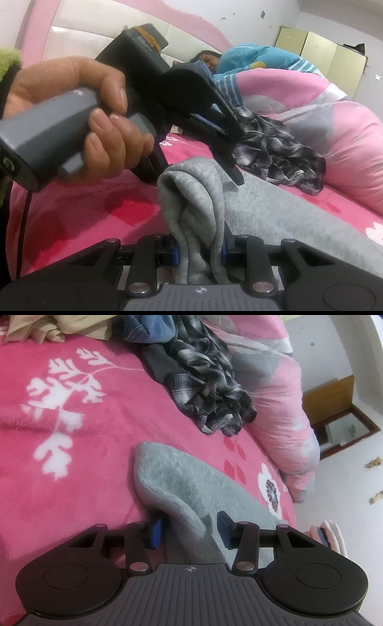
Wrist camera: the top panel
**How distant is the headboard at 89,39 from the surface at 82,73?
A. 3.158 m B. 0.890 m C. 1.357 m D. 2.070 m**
B.

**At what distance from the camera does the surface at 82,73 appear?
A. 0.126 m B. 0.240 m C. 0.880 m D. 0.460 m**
A.

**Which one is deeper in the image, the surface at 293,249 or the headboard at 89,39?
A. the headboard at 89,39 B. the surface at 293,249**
A.

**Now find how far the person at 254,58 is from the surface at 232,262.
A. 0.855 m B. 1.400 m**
A.

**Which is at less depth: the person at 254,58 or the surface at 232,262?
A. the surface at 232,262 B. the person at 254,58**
A.

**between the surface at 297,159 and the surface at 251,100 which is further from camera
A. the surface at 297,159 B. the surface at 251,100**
B.

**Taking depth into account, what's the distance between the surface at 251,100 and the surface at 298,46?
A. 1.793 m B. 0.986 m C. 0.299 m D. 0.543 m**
A.

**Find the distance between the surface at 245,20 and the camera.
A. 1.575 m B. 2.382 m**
A.

